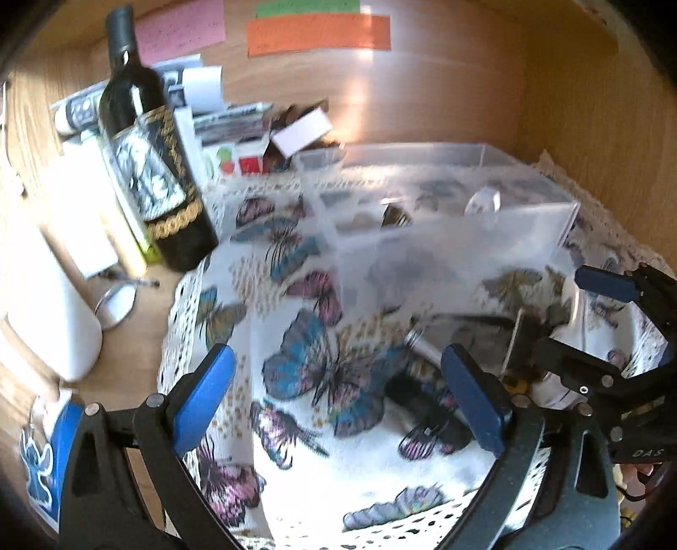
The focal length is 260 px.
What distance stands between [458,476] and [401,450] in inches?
1.46

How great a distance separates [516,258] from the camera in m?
0.205

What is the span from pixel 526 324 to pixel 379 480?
14.7 cm

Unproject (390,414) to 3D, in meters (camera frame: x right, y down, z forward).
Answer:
(0.029, 0.079, 0.129)

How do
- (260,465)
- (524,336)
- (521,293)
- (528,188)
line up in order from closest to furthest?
(260,465) → (524,336) → (521,293) → (528,188)

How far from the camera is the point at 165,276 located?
236mm

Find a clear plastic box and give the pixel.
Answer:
[457,237]

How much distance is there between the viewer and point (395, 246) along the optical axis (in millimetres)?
140

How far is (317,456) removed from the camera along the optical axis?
11.3 cm

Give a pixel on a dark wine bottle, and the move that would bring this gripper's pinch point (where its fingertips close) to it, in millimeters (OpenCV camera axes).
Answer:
(152, 157), offset (-151, -130, 25)

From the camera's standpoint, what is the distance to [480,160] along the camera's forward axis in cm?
28.8

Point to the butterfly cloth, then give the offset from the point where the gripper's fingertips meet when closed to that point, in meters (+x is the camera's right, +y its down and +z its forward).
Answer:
(322, 372), offset (-0.010, 0.026, 0.021)

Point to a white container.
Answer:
(47, 305)

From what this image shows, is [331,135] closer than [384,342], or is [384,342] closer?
[384,342]

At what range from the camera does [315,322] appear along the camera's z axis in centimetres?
17.8

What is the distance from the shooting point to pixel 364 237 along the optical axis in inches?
5.11

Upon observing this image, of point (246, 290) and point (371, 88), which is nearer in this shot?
point (246, 290)

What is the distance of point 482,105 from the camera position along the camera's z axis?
347mm

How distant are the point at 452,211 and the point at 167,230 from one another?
1.000 ft

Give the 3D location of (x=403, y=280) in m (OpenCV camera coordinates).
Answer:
(0.043, 0.004, 0.169)

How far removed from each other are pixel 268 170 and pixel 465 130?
1.170ft

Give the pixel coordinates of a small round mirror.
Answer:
(116, 301)
